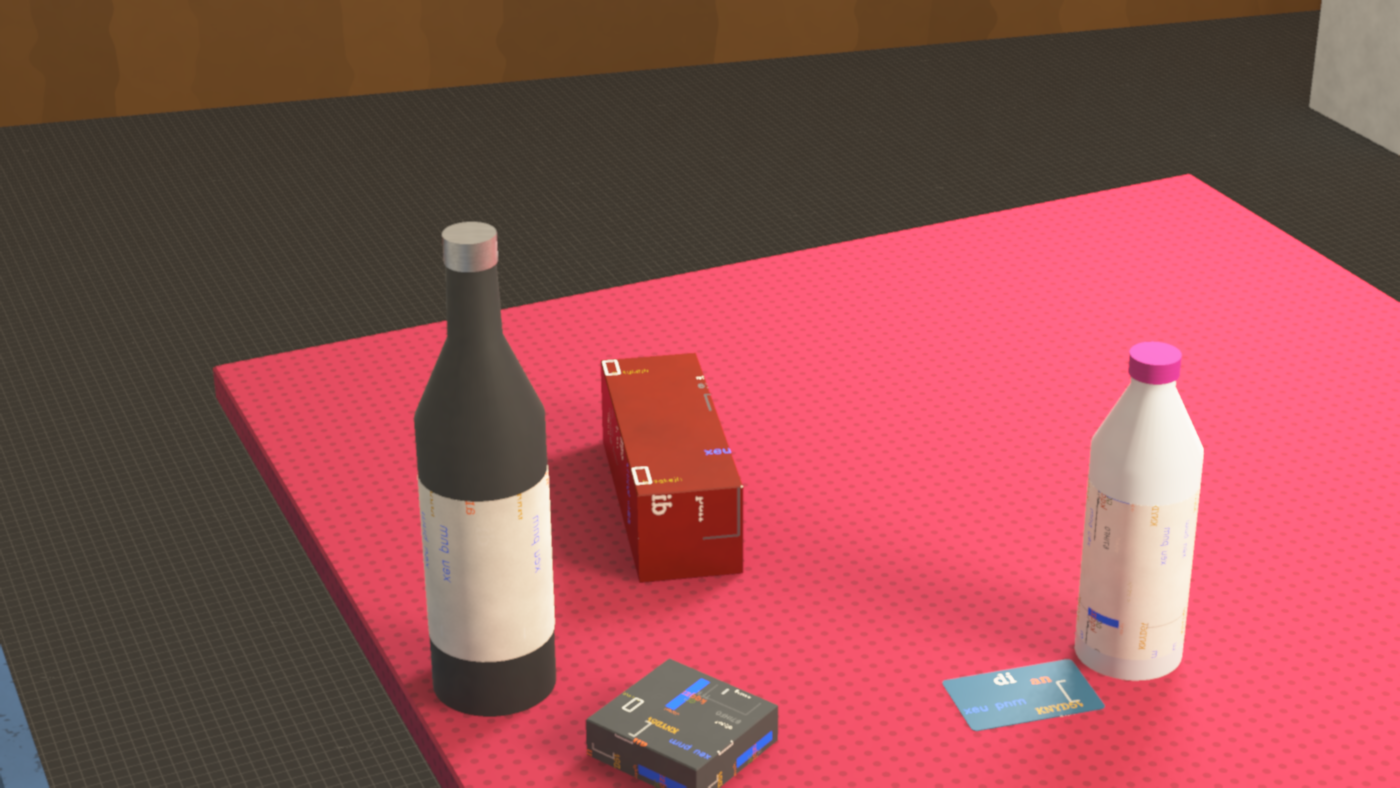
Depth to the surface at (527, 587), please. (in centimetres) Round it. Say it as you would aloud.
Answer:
One hundred forty-one centimetres.
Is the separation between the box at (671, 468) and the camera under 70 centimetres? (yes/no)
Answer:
No.
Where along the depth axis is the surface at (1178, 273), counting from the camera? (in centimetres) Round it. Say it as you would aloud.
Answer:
One hundred ninety-eight centimetres.
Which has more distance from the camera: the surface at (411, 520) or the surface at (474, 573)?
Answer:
The surface at (411, 520).
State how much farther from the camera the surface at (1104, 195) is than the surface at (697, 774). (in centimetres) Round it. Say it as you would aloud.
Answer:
Seventy-eight centimetres.
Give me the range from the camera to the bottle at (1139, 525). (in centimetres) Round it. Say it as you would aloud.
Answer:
One hundred forty-one centimetres.
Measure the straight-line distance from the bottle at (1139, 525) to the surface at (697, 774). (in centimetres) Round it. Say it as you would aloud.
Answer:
Thirty centimetres.
